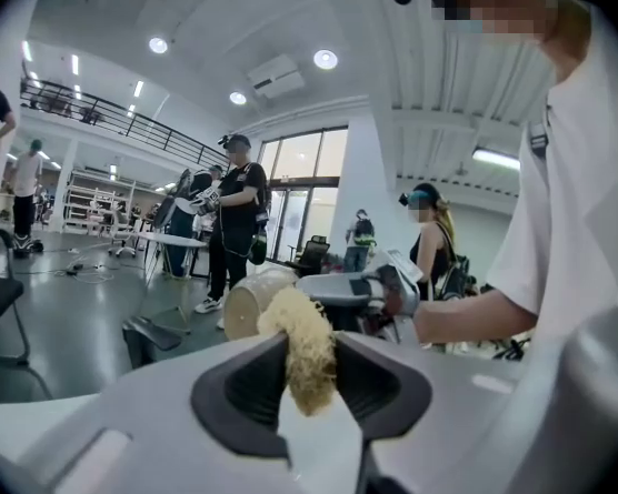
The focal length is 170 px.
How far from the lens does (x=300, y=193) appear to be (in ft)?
16.871

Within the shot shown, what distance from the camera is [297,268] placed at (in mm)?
2966

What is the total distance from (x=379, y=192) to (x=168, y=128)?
22.468 ft

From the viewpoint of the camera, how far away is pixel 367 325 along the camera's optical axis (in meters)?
0.195

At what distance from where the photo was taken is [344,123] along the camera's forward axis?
14.679 feet

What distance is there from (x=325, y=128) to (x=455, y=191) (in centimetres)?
426.8

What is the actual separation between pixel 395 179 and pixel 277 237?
147.21 inches

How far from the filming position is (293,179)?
17.205ft

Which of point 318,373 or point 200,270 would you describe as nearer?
point 318,373

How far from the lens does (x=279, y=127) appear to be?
5207 millimetres

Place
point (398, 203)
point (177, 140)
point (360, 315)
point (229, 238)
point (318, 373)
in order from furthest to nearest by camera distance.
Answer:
1. point (177, 140)
2. point (398, 203)
3. point (229, 238)
4. point (360, 315)
5. point (318, 373)

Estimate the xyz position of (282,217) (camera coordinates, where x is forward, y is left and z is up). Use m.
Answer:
(5.349, 0.841, 0.979)

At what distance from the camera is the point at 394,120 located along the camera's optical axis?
68.48 inches

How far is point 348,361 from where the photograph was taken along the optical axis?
8.2cm

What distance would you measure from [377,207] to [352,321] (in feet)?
12.863

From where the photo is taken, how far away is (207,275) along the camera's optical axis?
7.967 ft

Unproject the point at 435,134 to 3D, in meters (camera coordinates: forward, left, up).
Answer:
(1.878, -1.869, 1.666)

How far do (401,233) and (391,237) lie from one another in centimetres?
22.9

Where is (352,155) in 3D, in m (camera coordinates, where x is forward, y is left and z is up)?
(3.997, -1.143, 2.368)

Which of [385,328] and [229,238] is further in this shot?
[229,238]

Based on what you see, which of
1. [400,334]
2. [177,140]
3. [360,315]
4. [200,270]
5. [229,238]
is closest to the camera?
[400,334]

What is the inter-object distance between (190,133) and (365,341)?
24.762 feet

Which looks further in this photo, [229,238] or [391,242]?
[391,242]
